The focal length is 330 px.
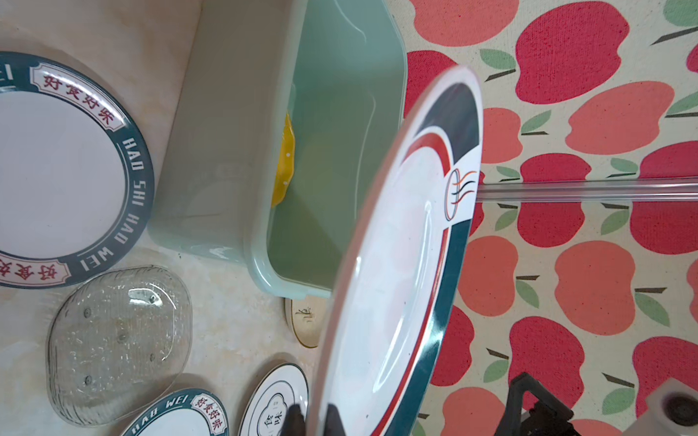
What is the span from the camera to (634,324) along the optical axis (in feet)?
2.325

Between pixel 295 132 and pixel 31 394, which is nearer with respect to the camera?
pixel 31 394

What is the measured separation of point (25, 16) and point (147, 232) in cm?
20.4

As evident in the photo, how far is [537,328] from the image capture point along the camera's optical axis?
0.769 metres

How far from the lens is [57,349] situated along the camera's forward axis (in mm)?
266

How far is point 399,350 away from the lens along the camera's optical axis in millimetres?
189

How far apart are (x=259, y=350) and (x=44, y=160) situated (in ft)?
1.227

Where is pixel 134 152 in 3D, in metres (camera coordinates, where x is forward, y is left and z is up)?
(0.320, 0.224, 0.063)

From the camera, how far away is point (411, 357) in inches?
7.83

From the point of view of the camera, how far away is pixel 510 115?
67.1cm

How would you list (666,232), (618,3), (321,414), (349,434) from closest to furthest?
(321,414)
(349,434)
(618,3)
(666,232)

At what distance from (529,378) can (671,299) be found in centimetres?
63.2

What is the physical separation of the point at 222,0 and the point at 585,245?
0.835 m

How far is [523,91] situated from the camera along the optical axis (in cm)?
61.4

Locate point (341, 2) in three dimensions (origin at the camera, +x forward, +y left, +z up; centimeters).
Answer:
(41.9, 1.3, 24.9)

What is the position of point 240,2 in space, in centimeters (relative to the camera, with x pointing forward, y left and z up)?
(35.9, 12.2, 22.2)

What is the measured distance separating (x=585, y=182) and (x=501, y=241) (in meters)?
0.207

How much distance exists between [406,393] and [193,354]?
322 mm

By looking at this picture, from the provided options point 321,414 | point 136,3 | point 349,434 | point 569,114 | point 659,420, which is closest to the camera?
point 321,414

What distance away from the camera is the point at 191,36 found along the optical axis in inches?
15.57

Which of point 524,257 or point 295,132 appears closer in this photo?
point 295,132

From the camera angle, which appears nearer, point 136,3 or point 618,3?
point 136,3

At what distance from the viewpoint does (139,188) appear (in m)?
0.326
